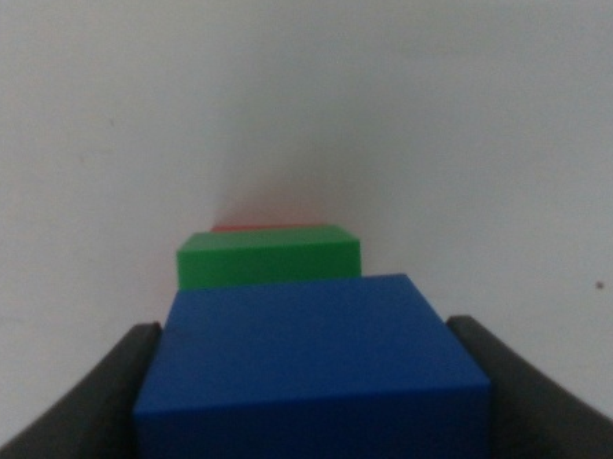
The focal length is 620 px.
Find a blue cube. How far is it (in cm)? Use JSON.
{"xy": [318, 368], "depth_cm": 10.6}
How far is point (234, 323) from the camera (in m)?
0.129
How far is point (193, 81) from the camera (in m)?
0.269
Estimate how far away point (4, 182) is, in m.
0.267
